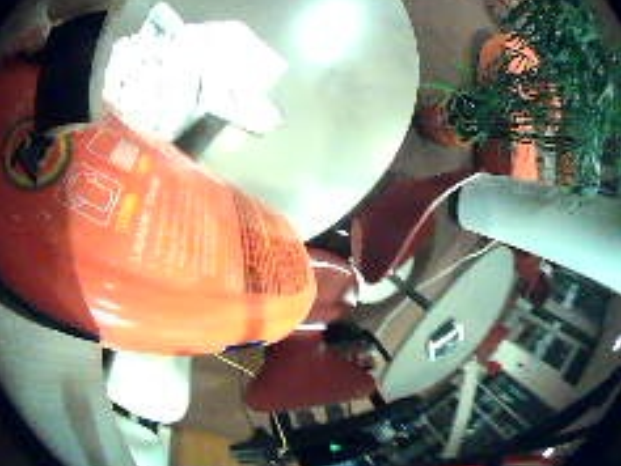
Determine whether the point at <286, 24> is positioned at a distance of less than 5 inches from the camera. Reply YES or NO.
NO.

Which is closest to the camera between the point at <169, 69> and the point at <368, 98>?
The point at <169, 69>, by the look of it.

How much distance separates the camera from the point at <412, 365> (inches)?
28.5 inches, roughly.

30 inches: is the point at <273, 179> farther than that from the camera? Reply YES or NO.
NO.

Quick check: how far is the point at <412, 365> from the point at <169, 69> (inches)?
That's roughly 45.4 inches.

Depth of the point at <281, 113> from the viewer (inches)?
The point at <281, 113> sits about 11.9 inches away.

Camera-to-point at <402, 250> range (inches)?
It's 18.1 inches away.

